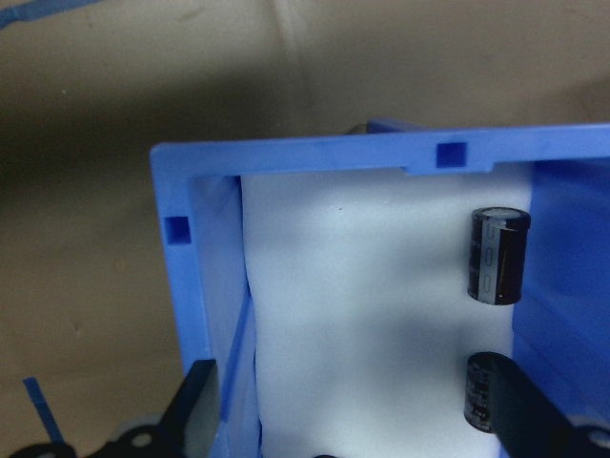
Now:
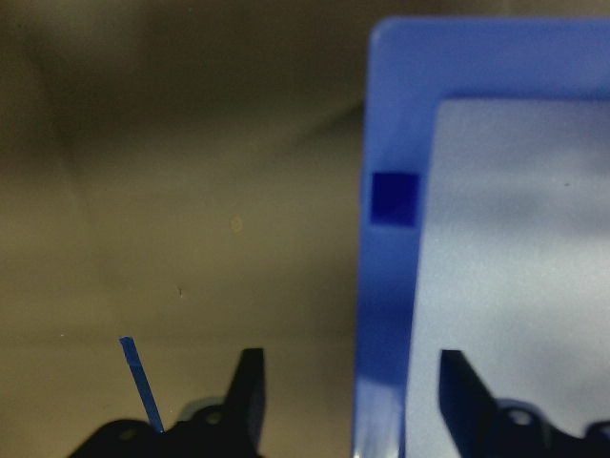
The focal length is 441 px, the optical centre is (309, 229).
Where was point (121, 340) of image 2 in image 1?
[24, 381]
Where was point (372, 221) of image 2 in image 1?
[169, 243]
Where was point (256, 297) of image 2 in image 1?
[143, 323]
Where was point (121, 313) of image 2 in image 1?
[23, 356]
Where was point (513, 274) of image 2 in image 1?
[322, 274]
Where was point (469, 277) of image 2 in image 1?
[294, 281]
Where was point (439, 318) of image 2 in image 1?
[279, 314]
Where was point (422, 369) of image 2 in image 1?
[275, 356]
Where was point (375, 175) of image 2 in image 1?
[165, 218]
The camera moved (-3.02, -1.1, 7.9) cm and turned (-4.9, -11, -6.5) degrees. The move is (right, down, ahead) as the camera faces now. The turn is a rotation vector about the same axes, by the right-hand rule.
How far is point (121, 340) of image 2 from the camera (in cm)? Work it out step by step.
Same point in image 1: (24, 381)
Lens distortion: small
Corrected for the turn = (24, 381) rotated by (4.9, 11, 6.5) degrees = (125, 303)
Parallax in y = 303 − 340 = -37 px
Pixels from centre = 303 − 229 = 74 px
Depth = (focal length × move down − pixels from centre × move ahead) / parallax = (441 × (-1.1) − 74 × 7.9) / (-37) = (-485.1 − 584.6) / (-37) = -1069.7 / (-37) = 28.9 cm
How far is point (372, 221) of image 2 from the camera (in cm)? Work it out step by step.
Same point in image 1: (169, 243)
Lens distortion: small
Corrected for the turn = (169, 243) rotated by (4.9, 11, 6.5) degrees = (259, 195)
Parallax in x = 259 − 372 = -113 px
Pixels from centre = 259 − 309 = -50 px
Depth = (focal length × move right − pixels from centre × move ahead) / parallax = (441 × (-3.02) − (-50) × 7.9) / (-113) = (-1331.82 − (-395)) / (-113) = -936.82 / (-113) = 8.3 cm
